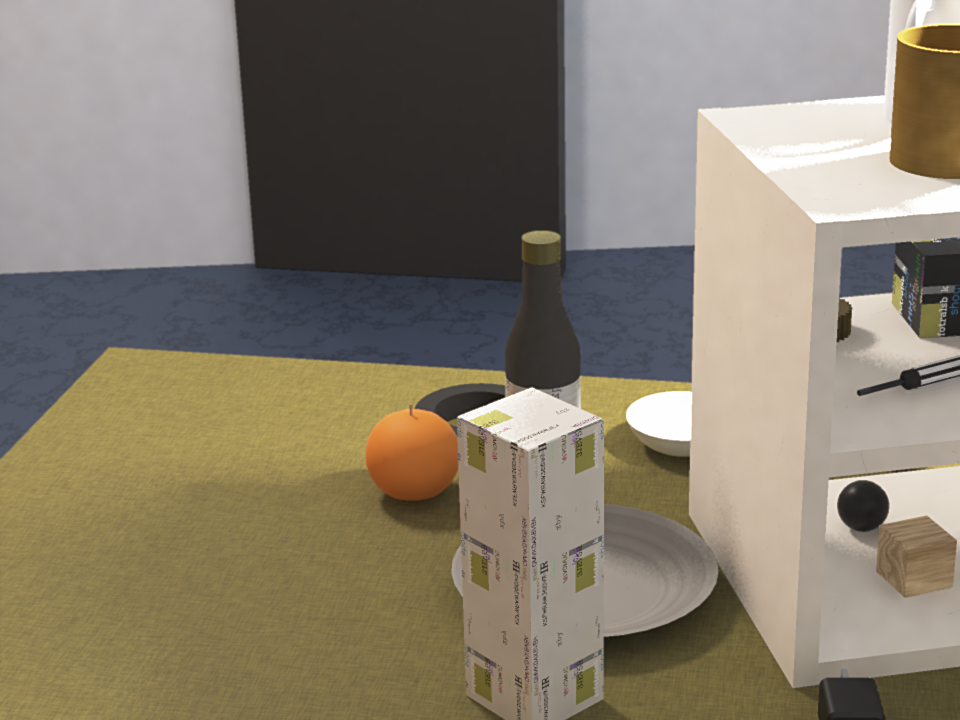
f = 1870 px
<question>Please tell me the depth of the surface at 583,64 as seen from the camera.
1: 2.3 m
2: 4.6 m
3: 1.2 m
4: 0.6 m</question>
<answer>2</answer>
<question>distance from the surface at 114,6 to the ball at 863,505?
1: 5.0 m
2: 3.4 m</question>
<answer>2</answer>
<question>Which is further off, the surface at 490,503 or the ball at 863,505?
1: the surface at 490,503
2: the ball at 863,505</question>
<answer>2</answer>
